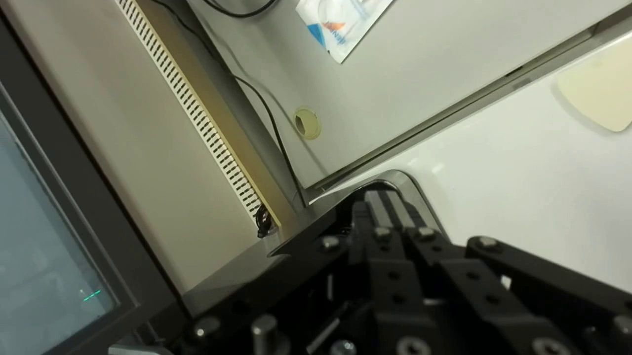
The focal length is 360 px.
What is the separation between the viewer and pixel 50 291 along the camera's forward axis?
1.784 feet

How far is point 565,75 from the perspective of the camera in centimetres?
33.4

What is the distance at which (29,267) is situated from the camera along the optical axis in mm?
540

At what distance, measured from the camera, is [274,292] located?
0.317 feet

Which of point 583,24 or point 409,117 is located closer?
point 583,24

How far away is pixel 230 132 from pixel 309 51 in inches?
8.83

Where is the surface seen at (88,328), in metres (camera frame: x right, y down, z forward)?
(-0.341, 0.222, 0.540)

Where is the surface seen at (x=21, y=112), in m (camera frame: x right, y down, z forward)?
(-0.452, -0.103, 0.556)

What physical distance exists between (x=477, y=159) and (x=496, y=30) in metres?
0.197

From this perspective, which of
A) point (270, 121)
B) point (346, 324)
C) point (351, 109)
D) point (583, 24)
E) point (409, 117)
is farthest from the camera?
point (270, 121)

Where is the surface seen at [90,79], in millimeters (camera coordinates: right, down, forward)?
(-408, -179, 653)

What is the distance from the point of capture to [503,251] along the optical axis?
0.118 meters

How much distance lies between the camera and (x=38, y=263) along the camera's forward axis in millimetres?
548

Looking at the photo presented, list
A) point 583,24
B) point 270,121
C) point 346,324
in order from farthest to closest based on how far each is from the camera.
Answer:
1. point 270,121
2. point 583,24
3. point 346,324

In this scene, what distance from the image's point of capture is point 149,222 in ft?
2.107

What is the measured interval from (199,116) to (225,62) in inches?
7.06

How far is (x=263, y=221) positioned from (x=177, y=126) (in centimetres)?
25.8

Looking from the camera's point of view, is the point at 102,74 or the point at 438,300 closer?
the point at 438,300

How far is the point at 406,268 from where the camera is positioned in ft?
0.336

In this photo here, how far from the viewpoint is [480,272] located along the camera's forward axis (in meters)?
0.101

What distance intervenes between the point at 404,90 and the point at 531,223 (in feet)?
0.959

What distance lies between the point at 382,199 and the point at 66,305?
59.1 cm
